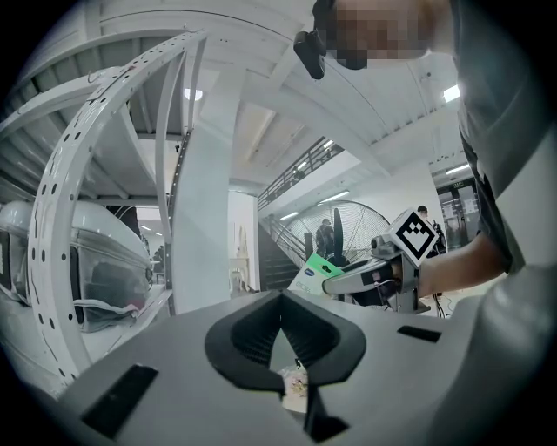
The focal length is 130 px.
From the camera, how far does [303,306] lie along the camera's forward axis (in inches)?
2.97

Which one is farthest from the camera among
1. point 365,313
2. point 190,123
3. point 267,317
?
point 190,123

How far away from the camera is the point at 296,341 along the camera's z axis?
78mm

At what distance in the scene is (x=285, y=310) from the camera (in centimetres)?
9.1

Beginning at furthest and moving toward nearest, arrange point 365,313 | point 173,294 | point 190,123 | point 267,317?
1. point 190,123
2. point 173,294
3. point 267,317
4. point 365,313

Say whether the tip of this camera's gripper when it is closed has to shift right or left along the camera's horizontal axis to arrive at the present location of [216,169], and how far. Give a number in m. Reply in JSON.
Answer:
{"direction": "left", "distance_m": 0.311}

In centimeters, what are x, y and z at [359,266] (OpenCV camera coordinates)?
(15.4, 7.8, 22.1)

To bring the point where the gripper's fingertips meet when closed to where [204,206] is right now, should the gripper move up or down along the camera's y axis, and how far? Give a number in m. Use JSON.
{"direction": "up", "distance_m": 0.135}

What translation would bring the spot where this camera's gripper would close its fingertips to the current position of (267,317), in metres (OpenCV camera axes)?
(-0.016, 0.012, -0.029)

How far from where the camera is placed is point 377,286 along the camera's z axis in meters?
0.167

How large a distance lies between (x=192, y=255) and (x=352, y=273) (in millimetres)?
555

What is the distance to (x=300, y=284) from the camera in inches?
8.80

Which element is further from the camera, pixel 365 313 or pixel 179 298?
pixel 179 298

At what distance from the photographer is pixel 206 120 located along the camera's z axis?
1.803 feet

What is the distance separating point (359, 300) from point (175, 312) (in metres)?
0.657

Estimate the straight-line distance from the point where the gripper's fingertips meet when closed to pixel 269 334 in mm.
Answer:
43

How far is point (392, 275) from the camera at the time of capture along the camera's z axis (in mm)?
160

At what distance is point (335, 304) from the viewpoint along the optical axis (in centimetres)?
7.6

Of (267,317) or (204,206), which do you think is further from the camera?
(204,206)

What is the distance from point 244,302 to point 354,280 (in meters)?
0.180

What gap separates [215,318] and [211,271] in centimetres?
53.6

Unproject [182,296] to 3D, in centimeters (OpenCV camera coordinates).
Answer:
(-39.7, 29.3, 42.6)

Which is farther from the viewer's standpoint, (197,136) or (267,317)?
(197,136)

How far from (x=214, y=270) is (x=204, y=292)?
0.341 ft

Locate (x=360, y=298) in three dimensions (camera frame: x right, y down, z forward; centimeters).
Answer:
(14.2, 12.7, 18.9)

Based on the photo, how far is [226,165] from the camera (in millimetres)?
599

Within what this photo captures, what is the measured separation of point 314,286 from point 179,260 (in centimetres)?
51.8
